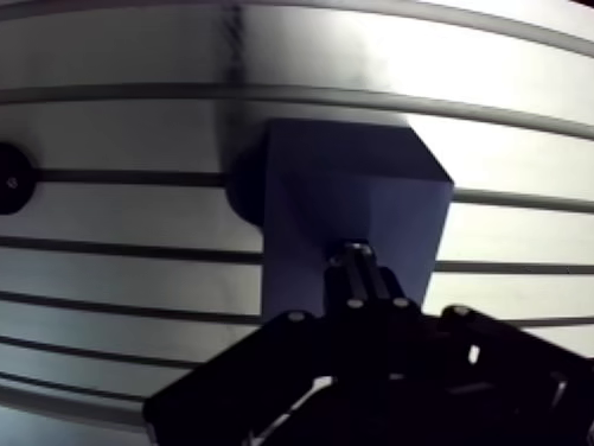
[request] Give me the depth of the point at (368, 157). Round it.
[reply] 19 centimetres
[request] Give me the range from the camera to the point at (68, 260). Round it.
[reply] 27 centimetres
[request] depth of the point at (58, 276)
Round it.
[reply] 28 centimetres
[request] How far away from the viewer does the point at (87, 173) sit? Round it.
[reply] 25 centimetres
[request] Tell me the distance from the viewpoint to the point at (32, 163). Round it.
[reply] 24 centimetres
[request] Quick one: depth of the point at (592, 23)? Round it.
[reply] 20 centimetres
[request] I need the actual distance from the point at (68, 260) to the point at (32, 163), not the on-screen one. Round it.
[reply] 7 centimetres
